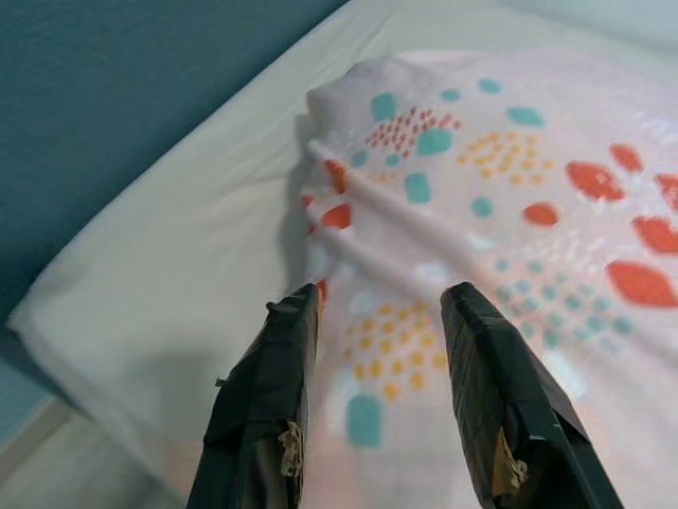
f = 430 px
the point at (81, 174) depth - 18.0 inches.
estimated depth of the point at (458, 151) - 12.0 inches.
camera-to-point at (549, 16) distance - 31.4 inches.
more distant: the point at (455, 302) or the point at (25, 268) - The point at (25, 268).
